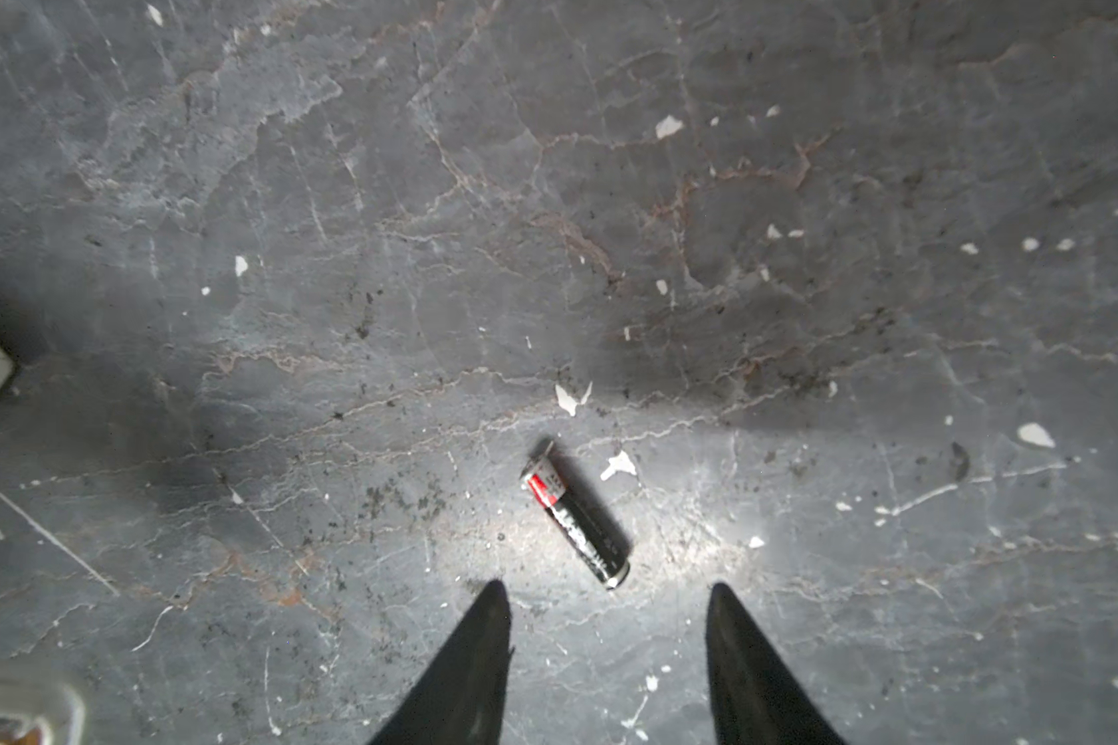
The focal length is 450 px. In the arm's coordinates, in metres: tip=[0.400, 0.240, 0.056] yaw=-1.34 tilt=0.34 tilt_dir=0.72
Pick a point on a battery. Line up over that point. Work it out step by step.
Battery: pixel (585, 533)
Going straight down, the gripper lands at: (628, 495)
Error right in the image ≈ -0.013 m
Error up in the image ≈ -0.011 m
Image right, in the arm's axes = (cos(yaw), sin(yaw)) = (cos(-1.34), sin(-1.34)) = (0.229, -0.973)
Image up, in the arm's axes = (-sin(yaw), cos(yaw)) = (0.973, 0.229)
Move = error right × image right + error up × image up = -0.013 × (0.229, -0.973) + (-0.011) × (0.973, 0.229) = (-0.014, 0.010) m
Goal = tip + move = (0.400, 0.240) + (-0.014, 0.010) = (0.386, 0.250) m
Length of the move = √((-0.014)² + 0.010²) = 0.017 m
Lined up before the move (within 0.02 m)? 0.017 < 0.02, so yes
